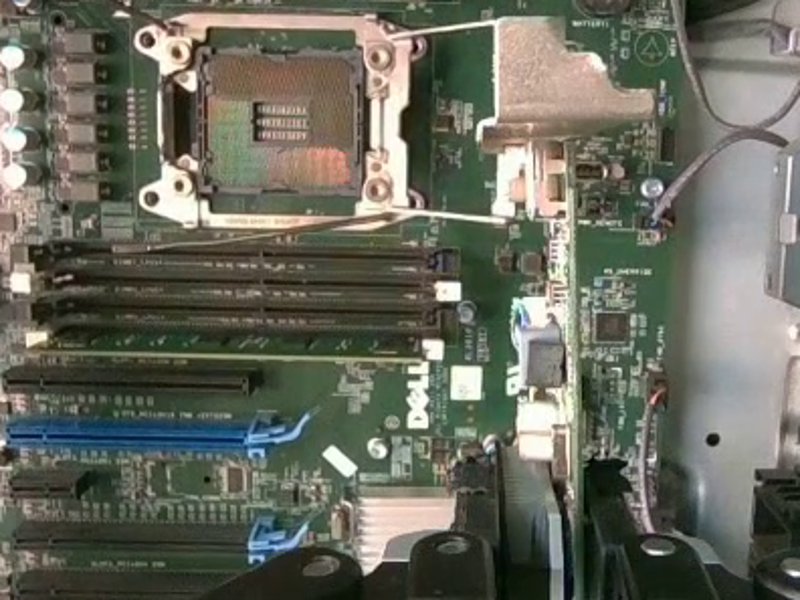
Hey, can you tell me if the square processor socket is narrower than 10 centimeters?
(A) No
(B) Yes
(B)
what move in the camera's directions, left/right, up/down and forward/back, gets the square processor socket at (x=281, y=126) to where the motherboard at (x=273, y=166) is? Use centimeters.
0.3 centimeters left, 1.4 centimeters down, 0.2 centimeters forward
